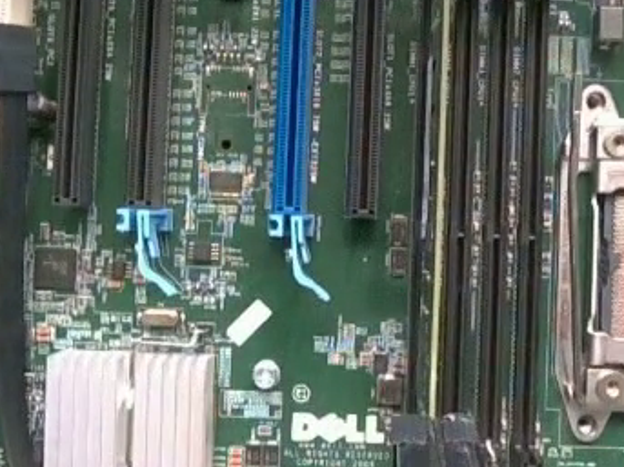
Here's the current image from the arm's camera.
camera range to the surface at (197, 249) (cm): 20.9
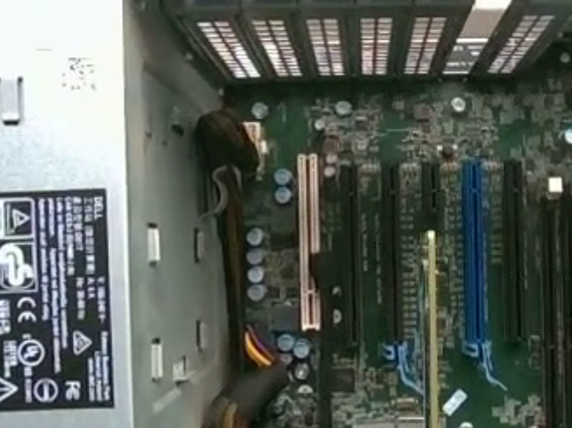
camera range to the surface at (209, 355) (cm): 30.9
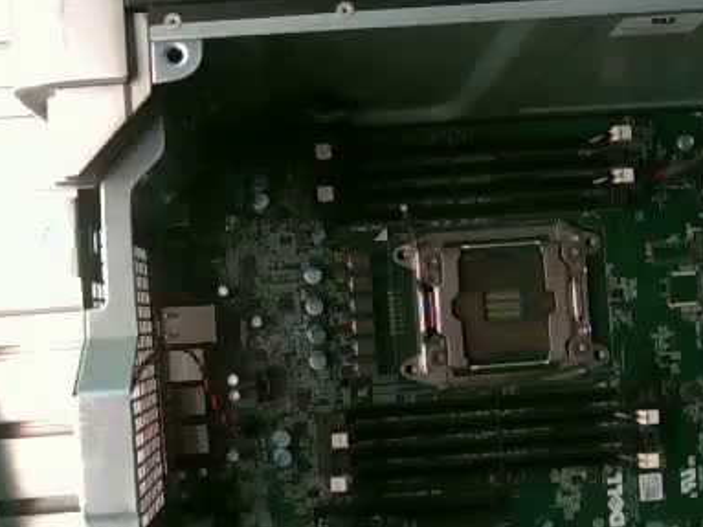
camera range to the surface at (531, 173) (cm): 36.4
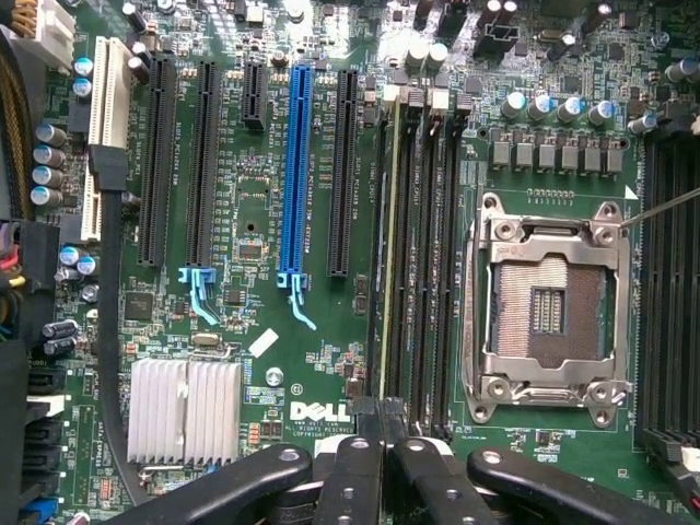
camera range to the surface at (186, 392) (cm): 18.1
